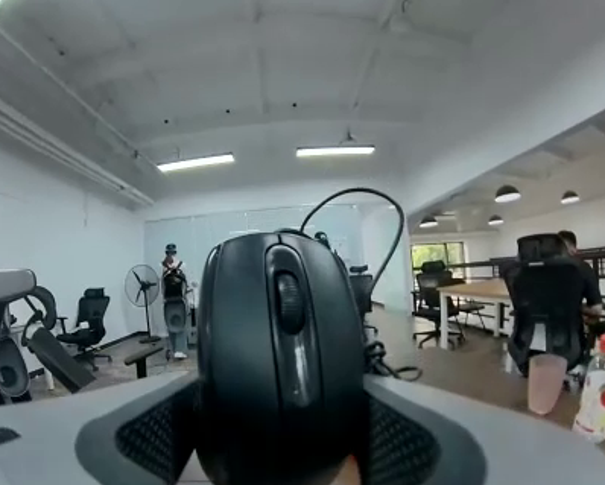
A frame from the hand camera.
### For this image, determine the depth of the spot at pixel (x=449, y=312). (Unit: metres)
2.417 m.

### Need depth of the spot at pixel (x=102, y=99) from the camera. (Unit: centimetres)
227.0 cm.

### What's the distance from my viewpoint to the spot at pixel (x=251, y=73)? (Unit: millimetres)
2662 mm.

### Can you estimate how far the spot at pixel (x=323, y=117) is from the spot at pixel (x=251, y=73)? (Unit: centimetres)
129.1 cm.

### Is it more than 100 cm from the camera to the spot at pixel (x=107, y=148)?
Yes.

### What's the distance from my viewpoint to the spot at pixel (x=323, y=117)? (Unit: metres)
3.475 m.

